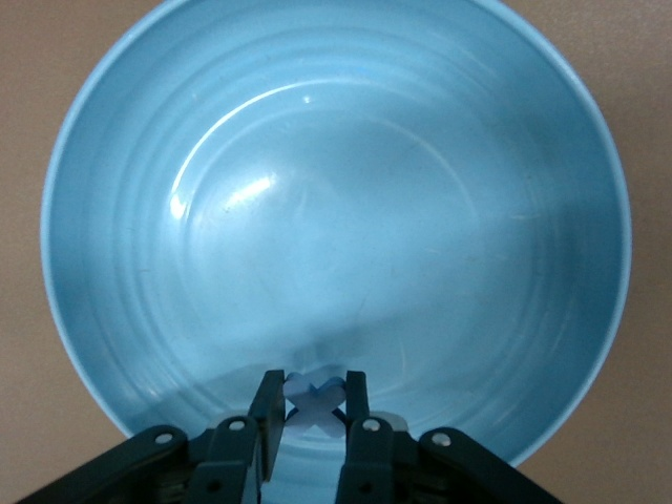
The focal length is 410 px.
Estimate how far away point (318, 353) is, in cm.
16.9
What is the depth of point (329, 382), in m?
0.150
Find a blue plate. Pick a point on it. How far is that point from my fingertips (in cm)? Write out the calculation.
Where the fingertips would meet: at (313, 410), depth ≈ 16.4 cm
Blue plate: at (126, 210), depth ≈ 15.4 cm
Forward = object depth - fingertip depth = 15.4 - 16.4 = -1.0 cm
Right of the fingertips ≈ -7.1 cm
Down from the fingertips ≈ -8.0 cm
Distance = sqrt(forward^2 + right^2 + down^2) = sqrt((-1.0)^2 + (-7.1)^2 + (-8.0)^2) = 10.7 cm
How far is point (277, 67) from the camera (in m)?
0.141
